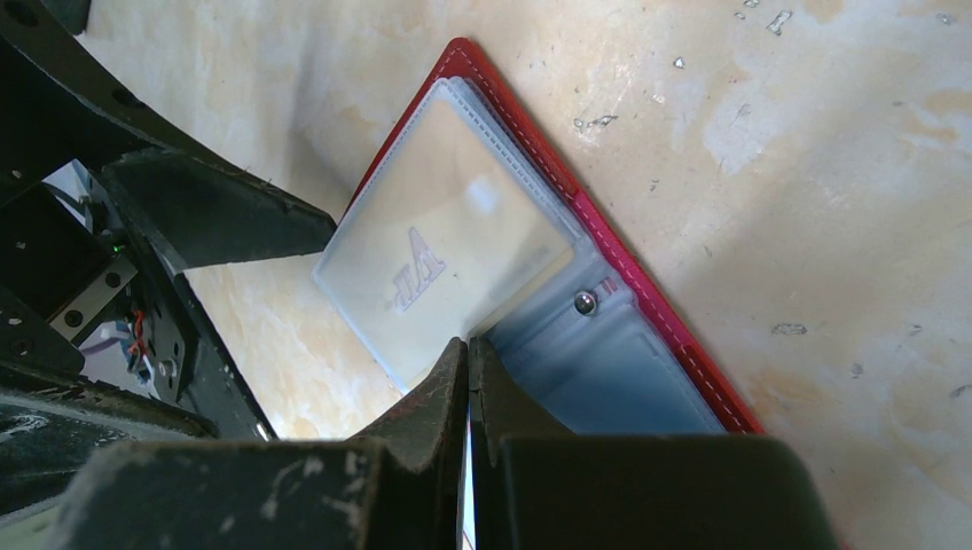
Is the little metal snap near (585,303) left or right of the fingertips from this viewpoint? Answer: right
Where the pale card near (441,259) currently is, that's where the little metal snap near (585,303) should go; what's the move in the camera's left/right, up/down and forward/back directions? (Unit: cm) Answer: 3.7 to the left / 1.2 up / 2.2 forward
